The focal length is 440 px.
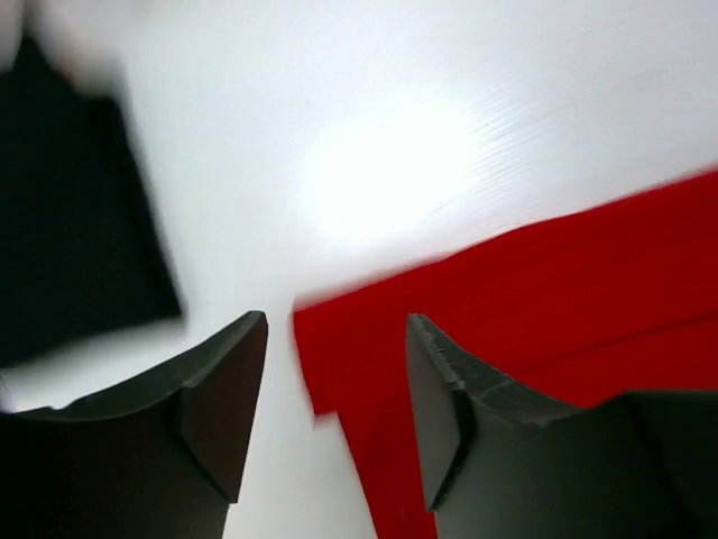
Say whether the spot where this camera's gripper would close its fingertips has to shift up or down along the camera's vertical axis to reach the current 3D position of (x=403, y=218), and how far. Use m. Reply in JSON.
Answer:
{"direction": "up", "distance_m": 0.058}

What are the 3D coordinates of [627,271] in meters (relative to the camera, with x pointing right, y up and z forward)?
(0.192, 0.002, 0.302)

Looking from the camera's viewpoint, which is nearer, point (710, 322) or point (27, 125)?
point (710, 322)

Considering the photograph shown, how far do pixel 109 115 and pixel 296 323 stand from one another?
0.22m

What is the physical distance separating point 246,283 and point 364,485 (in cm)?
17.8

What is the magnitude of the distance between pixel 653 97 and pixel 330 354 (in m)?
0.29

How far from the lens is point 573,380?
0.31 metres

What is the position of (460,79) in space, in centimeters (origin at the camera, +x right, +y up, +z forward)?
(8.0, 14.2, 32.0)

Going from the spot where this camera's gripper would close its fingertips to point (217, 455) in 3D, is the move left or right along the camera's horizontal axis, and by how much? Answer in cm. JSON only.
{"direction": "left", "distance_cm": 2.4}

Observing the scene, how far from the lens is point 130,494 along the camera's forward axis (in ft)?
0.21

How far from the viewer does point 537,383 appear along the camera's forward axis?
310 millimetres

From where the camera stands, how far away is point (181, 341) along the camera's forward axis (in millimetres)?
350

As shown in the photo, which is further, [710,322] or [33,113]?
[33,113]

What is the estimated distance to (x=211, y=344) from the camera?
110 mm

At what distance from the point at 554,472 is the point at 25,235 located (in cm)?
41.5

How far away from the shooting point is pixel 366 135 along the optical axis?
1.079ft

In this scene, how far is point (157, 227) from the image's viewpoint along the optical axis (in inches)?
13.72

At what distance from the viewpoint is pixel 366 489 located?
33.1 cm

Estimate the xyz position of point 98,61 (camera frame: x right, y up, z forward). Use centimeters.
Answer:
(-20.3, 17.1, 35.0)

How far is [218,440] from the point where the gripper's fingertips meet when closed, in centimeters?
6.2

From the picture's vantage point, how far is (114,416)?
0.201ft

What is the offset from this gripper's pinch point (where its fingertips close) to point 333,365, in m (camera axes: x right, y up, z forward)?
(-0.007, -0.052, 0.182)

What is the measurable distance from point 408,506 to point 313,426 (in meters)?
0.09

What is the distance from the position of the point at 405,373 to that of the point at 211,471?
0.24 metres
